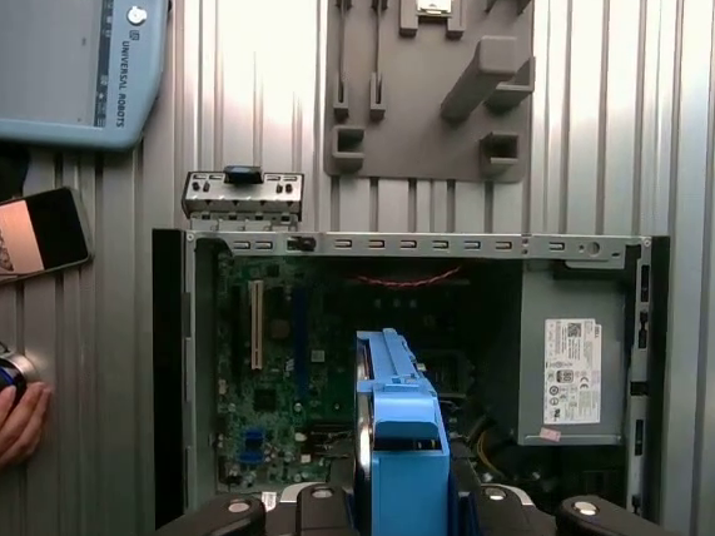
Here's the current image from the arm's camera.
Operator: From the camera's point of view, is pixel x=283, y=5 or the disk seen at x=398, y=453 farther away?
Robot: Pixel x=283, y=5
Operator: Report the point-to-point distance between the teach pendant seen at x=48, y=46 and the disk seen at x=398, y=453.
Robot: Roughly 0.516m
Operator: Compared with the power supply seen at x=572, y=372, is the teach pendant seen at x=48, y=46 farther from the camera? Reply YES or NO.
Robot: YES
Operator: Estimate the camera's range to the phone seen at x=16, y=241.
Robot: Roughly 0.485m
Operator: Camera-to-pixel x=396, y=292 range?
Robot: Roughly 0.492m
Operator: pixel x=594, y=350 further than 0.6m from cam
Reply YES or NO.
Robot: NO
Operator: distance from camera to the motherboard seen at x=273, y=360?
Robot: Roughly 0.488m
Operator: What distance is pixel x=660, y=65 from the camera at?
Robot: Roughly 0.518m
